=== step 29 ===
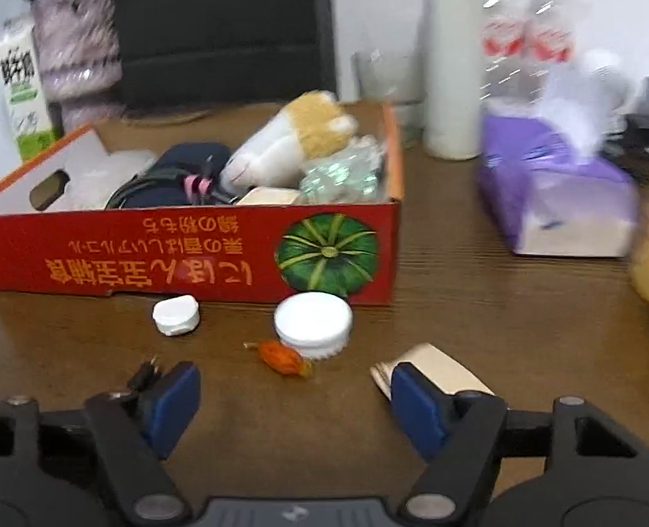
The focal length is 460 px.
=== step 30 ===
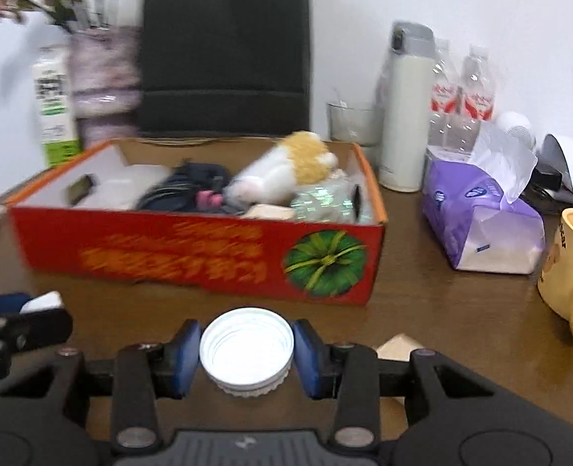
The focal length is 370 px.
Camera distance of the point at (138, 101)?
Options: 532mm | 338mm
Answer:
532mm
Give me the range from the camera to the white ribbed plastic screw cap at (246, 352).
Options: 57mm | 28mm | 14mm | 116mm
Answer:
116mm
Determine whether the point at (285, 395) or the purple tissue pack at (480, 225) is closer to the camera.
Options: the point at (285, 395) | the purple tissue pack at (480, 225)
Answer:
the point at (285, 395)
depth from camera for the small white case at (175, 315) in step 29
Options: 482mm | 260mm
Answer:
260mm
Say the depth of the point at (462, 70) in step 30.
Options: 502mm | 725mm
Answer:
502mm
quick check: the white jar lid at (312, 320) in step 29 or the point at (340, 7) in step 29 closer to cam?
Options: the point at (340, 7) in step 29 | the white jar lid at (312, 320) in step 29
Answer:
the white jar lid at (312, 320) in step 29
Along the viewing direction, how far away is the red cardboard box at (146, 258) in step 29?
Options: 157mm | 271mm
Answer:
271mm
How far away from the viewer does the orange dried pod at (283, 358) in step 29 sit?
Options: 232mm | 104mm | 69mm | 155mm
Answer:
232mm
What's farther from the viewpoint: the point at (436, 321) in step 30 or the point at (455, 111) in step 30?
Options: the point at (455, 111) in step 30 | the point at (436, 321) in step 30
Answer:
the point at (455, 111) in step 30
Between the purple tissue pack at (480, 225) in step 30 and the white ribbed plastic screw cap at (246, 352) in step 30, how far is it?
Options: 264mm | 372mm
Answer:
264mm
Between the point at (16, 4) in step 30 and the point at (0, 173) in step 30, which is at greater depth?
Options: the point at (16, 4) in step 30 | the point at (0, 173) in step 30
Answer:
the point at (0, 173) in step 30
